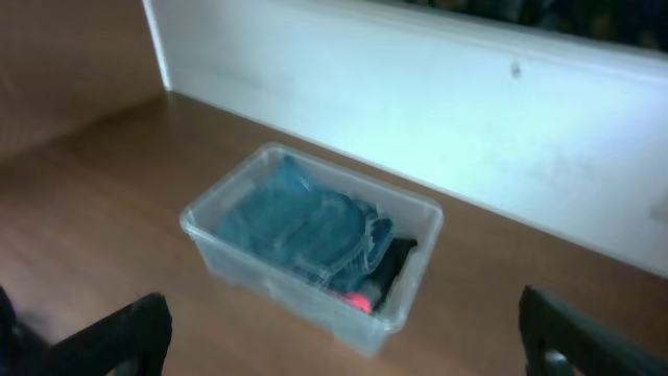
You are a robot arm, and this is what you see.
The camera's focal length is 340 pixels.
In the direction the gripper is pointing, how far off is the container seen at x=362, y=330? Around 291mm forward.
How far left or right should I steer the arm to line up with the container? Something like 44mm right.
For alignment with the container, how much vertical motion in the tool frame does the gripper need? Roughly 326mm down.
